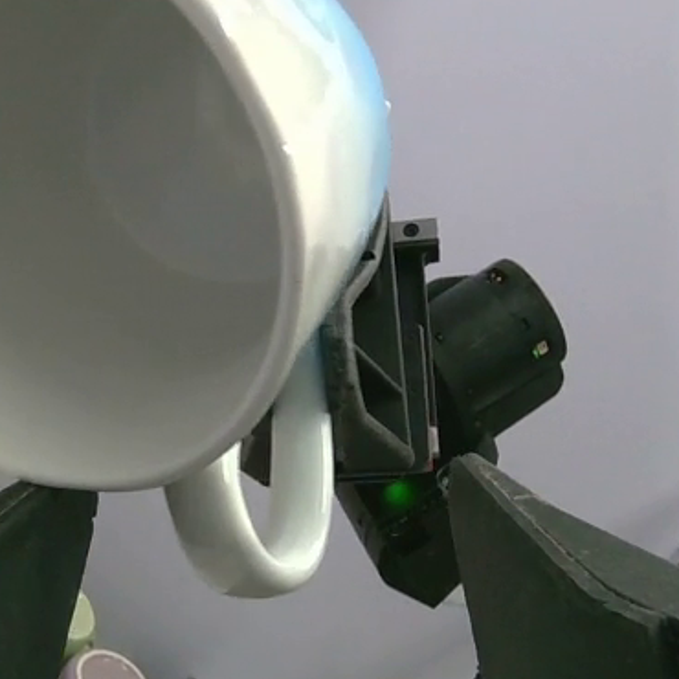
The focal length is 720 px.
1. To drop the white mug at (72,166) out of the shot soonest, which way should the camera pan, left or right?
right
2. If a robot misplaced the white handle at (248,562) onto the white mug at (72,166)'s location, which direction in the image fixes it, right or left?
right
